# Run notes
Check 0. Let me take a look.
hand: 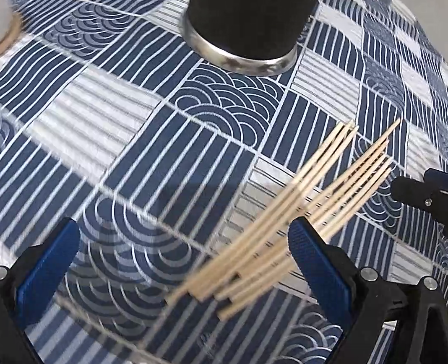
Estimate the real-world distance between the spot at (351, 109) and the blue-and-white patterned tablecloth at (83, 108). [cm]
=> Estimated: 23.4 cm.
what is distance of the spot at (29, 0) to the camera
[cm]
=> The depth is 17.5 cm.
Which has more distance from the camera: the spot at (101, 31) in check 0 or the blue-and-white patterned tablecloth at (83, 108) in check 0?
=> It would be the spot at (101, 31) in check 0.
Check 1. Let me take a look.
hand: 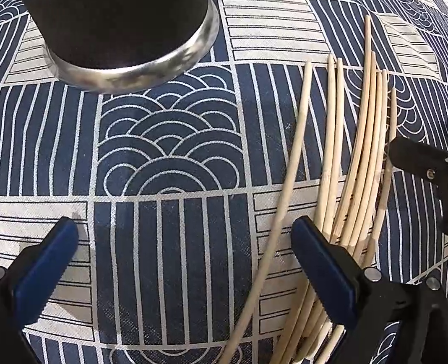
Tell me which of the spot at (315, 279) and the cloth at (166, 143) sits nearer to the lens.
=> I'd say the spot at (315, 279).
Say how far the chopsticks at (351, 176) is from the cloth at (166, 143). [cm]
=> My estimate is 10.1 cm.
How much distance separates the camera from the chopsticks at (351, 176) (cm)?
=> That's 13.2 cm.
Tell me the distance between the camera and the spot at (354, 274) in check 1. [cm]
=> About 7.8 cm from the camera.
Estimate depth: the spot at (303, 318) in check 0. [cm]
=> Maybe 15.0 cm.
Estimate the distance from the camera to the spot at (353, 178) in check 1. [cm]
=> Somewhere near 13.2 cm.
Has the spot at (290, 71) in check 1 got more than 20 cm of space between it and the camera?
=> No.
